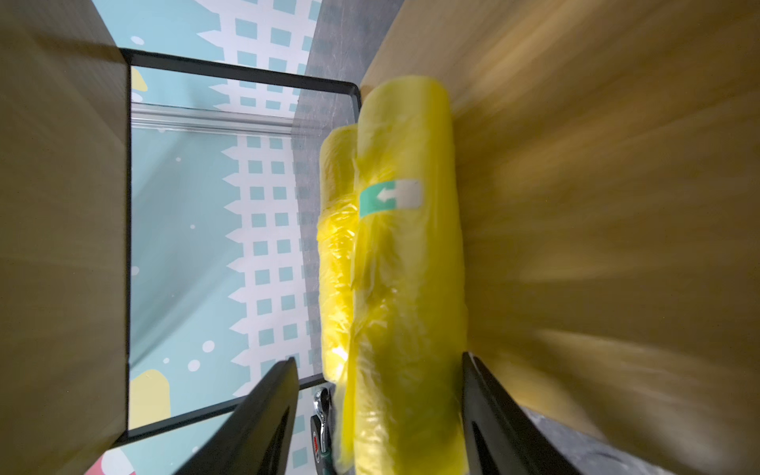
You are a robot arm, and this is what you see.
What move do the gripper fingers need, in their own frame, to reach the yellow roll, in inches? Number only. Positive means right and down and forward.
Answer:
[0.4, -1.4, 0.5]
